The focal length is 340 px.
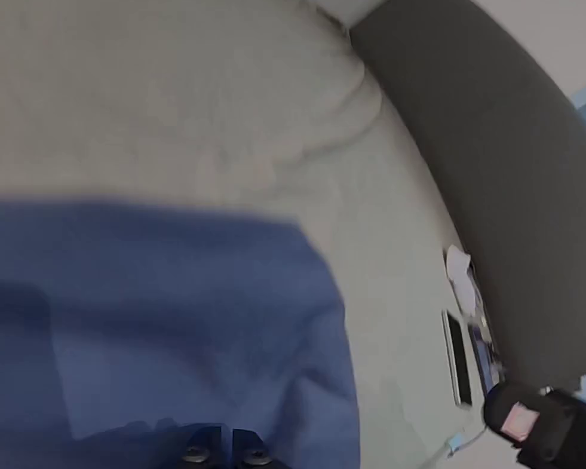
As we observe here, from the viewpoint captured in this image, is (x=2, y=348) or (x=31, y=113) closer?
(x=2, y=348)

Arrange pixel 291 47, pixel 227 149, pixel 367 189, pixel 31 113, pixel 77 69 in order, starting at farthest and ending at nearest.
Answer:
pixel 291 47 > pixel 367 189 > pixel 227 149 > pixel 77 69 > pixel 31 113

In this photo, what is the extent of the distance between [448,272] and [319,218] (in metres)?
0.43

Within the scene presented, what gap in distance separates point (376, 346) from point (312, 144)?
0.770ft

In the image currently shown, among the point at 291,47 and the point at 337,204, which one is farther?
the point at 291,47

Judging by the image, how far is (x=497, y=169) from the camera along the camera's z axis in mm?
839

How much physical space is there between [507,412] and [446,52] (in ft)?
3.85

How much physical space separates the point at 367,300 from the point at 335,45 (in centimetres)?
82.4

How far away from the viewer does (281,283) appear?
21.6 centimetres

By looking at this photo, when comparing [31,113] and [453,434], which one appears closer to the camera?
[31,113]

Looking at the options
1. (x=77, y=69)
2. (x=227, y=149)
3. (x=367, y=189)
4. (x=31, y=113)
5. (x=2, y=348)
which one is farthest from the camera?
(x=367, y=189)

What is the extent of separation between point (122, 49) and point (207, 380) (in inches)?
10.25

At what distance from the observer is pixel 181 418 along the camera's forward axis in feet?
0.42

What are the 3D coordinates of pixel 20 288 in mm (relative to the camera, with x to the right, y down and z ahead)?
(-107, 19, 103)

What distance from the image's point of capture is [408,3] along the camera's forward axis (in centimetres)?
114.0

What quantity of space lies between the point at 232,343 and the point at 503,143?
0.97 m

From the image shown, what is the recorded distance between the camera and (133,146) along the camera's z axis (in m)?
0.20

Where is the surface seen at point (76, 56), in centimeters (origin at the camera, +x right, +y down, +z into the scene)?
(-14.8, -13.7, 19.3)

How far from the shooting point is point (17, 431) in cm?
7.9

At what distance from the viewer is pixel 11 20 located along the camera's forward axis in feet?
0.53

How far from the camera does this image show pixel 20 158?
0.439ft

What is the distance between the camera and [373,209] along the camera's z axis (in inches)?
17.88

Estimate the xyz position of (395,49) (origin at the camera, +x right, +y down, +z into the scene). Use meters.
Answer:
(0.402, -0.696, 1.152)
